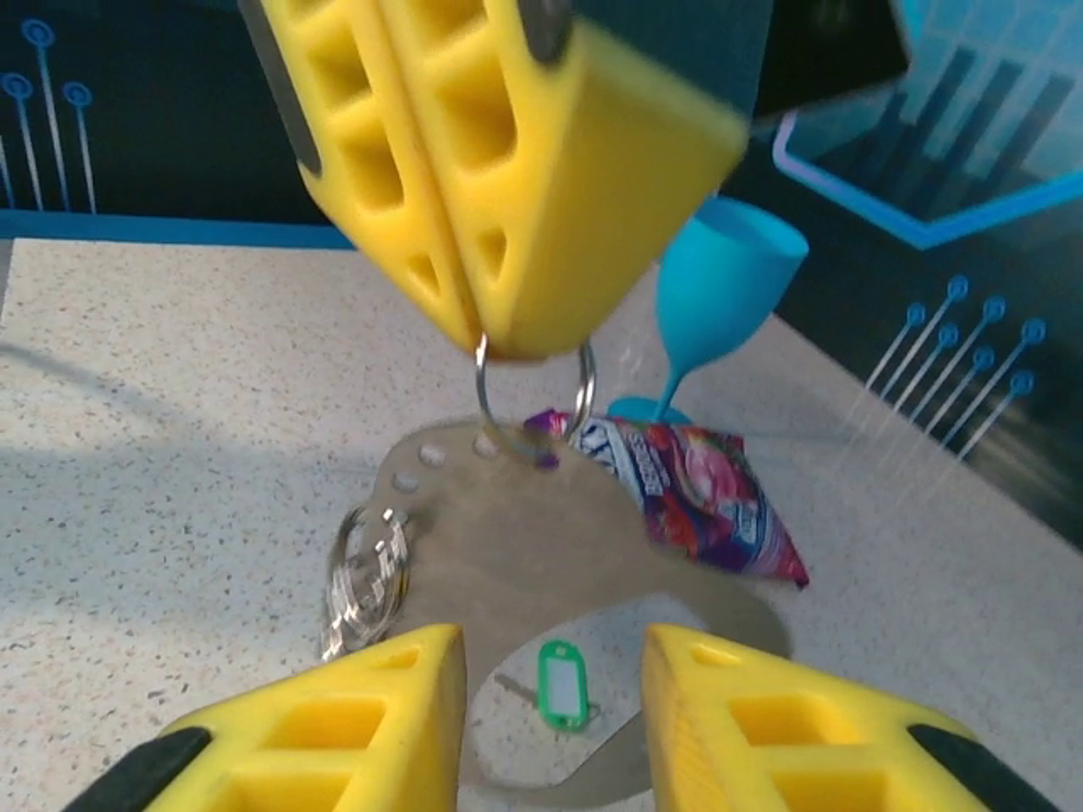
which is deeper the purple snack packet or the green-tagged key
The purple snack packet.
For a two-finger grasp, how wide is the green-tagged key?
About 2.3 cm.
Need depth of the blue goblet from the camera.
Approximately 39.3 cm.
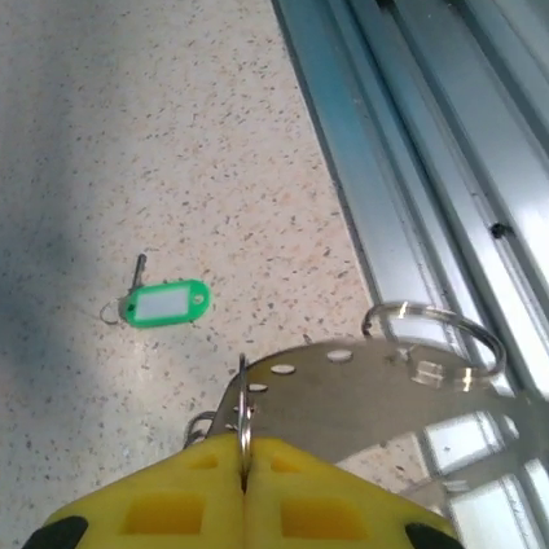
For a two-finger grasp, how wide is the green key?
About 2.3 cm.
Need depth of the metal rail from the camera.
Approximately 22.8 cm.
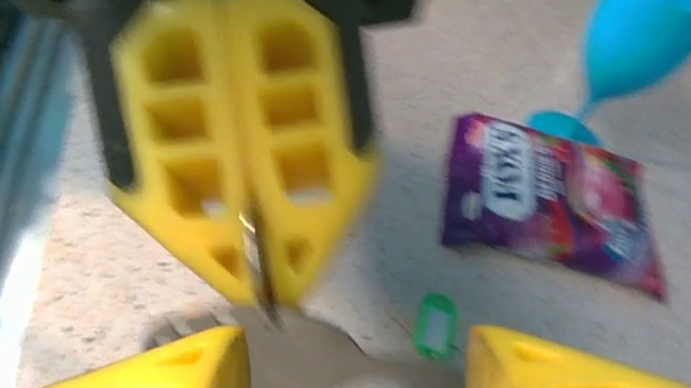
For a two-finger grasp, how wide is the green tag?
About 2.6 cm.
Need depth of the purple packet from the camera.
Approximately 40.7 cm.
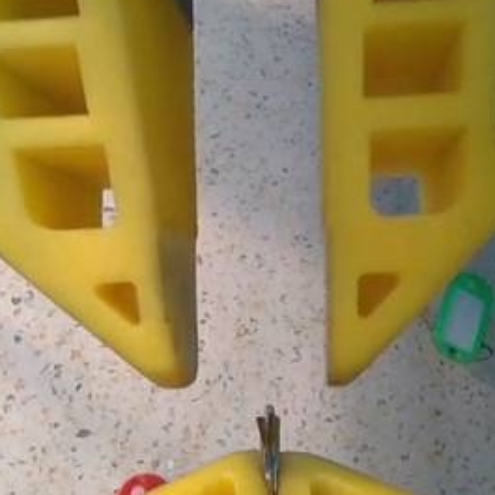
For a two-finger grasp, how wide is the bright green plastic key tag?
About 2.6 cm.
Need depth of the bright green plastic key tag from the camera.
Approximately 33.5 cm.
